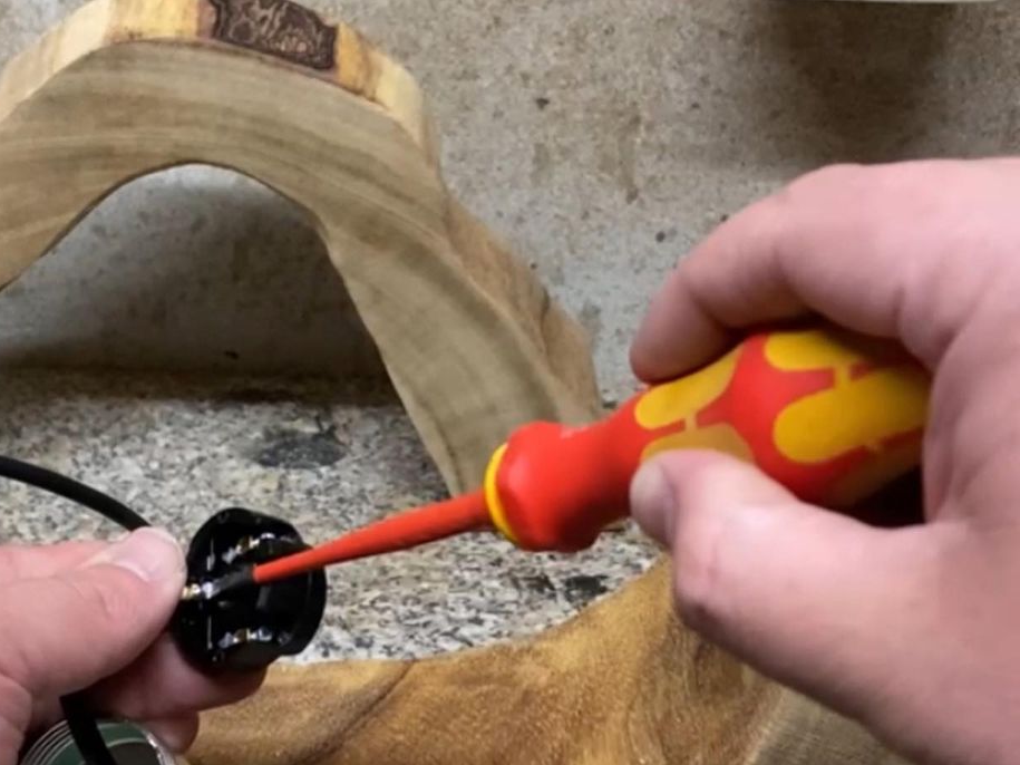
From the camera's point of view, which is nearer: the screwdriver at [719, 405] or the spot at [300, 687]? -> The screwdriver at [719, 405].
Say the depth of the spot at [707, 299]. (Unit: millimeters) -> ~433 mm.
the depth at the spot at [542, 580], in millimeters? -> ~806 mm.
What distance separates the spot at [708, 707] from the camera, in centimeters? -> ~55.6 cm.
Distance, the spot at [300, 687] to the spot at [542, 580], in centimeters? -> ~20.2 cm.
